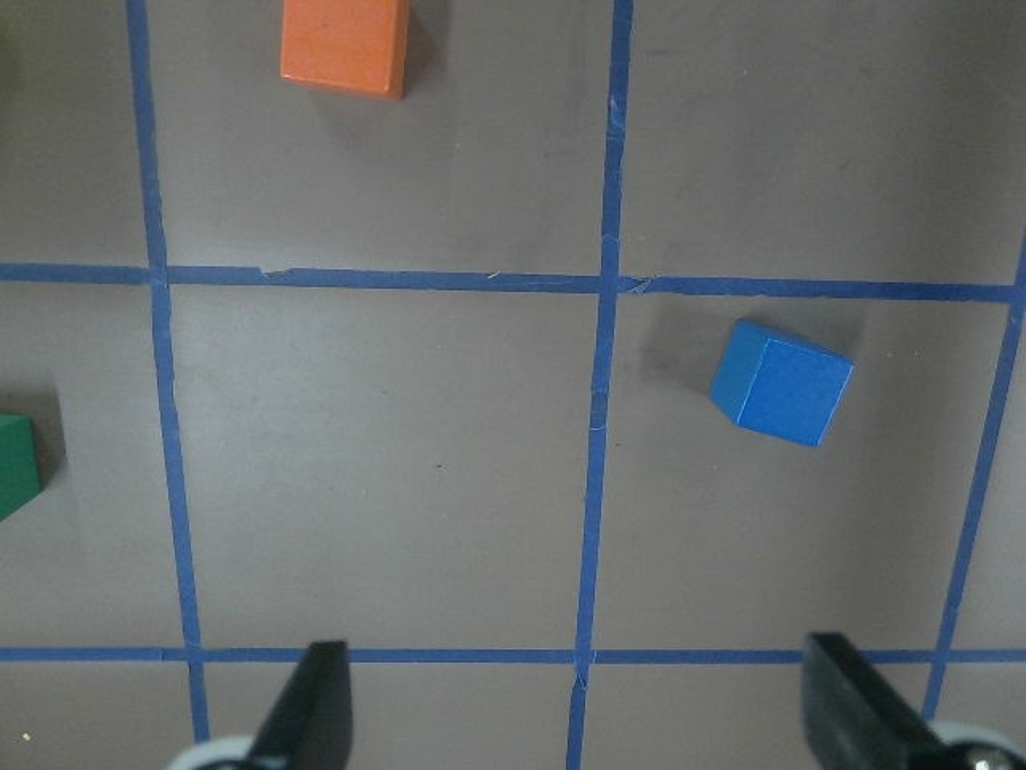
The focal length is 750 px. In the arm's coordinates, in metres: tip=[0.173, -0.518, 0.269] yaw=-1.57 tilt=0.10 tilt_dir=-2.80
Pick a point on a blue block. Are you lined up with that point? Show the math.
Blue block: at (778, 385)
Spot straight below the gripper: (521, 387)
Error right in the picture ≈ 0.129 m
Error up in the picture ≈ 0.009 m
Picture right, in the arm's axes = (cos(yaw), sin(yaw)) = (cos(-1.57), sin(-1.57)) = (0.001, -1.000)
Picture up, in the arm's axes = (-sin(yaw), cos(yaw)) = (1.000, 0.001)
Move = error right × picture right + error up × picture up = 0.129 × (0.001, -1.000) + 0.009 × (1.000, 0.001) = (0.009, -0.129) m
Target = tip + move = (0.173, -0.518) + (0.009, -0.129) = (0.182, -0.647) m
Distance to move = √(0.009² + (-0.129)²) = 0.129 m
Lined up (within 0.02 m)? 0.129 ≥ 0.02, so no
